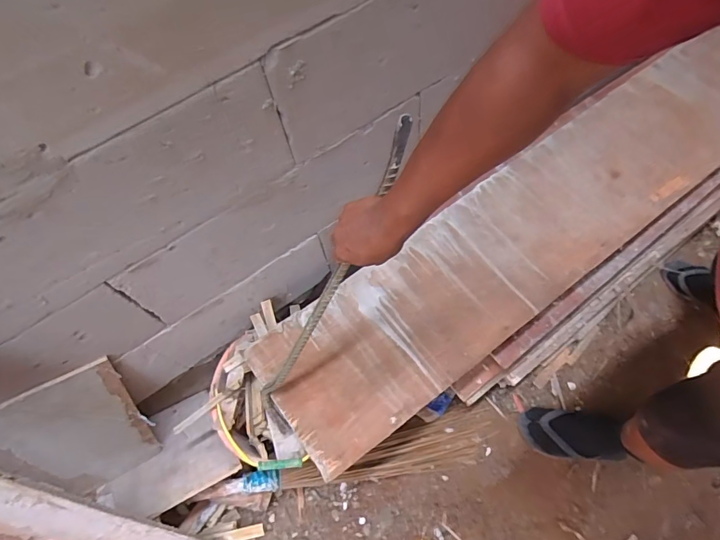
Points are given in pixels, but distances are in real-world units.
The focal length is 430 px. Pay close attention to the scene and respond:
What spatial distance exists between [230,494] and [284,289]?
1.647 feet

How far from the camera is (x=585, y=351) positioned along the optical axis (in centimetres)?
126.3

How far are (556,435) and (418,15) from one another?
1.062 meters

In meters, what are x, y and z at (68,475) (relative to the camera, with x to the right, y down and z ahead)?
(-0.601, 0.425, 0.884)

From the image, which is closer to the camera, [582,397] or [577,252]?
[577,252]

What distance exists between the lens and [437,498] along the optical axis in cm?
109.2

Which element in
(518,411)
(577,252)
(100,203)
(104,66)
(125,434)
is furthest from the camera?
(518,411)

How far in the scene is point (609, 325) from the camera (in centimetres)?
128.1

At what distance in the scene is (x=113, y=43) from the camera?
1.415 feet

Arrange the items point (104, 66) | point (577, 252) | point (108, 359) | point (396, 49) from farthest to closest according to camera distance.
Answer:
point (577, 252), point (108, 359), point (396, 49), point (104, 66)

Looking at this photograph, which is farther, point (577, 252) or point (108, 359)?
point (577, 252)

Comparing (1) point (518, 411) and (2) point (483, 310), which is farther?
(1) point (518, 411)

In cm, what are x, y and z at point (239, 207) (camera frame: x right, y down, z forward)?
(-20.2, -10.5, 71.8)

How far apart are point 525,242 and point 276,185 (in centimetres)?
65.4

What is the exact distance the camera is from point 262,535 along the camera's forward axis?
106.4cm

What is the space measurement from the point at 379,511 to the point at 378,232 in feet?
2.865

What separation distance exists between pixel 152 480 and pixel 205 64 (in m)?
0.880

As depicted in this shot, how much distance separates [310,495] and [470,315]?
621 millimetres

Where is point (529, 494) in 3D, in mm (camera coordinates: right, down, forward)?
(440, 582, 1111)

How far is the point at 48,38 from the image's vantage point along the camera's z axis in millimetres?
395

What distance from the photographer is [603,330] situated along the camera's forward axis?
127.6cm

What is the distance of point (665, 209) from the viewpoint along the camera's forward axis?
43.27 inches

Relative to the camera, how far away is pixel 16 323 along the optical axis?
0.618 m
